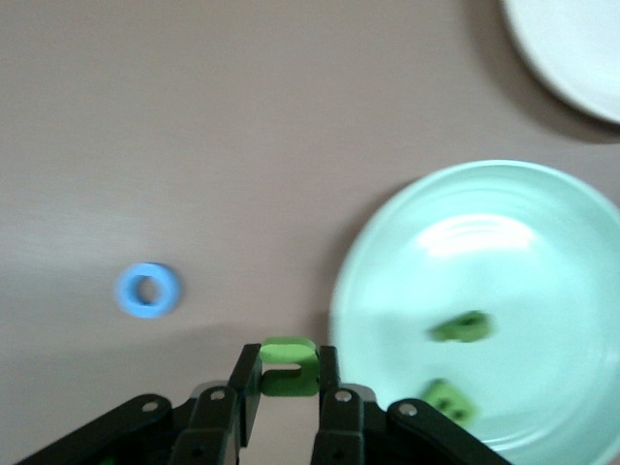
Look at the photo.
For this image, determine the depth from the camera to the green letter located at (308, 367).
The distance from the camera to the green letter located at (308, 367) is 14.7 cm.

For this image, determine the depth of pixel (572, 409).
The distance from the camera to pixel (572, 409) is 23.6 cm.

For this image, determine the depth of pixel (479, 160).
The distance from the camera to pixel (479, 160) is 24.6 cm.

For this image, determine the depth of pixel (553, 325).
The distance from the camera to pixel (553, 325) is 24.1 cm.

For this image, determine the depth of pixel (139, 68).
The distance from the camera to pixel (139, 68) is 23.3 cm.

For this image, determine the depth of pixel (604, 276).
The distance from the camera to pixel (604, 276) is 23.5 cm.

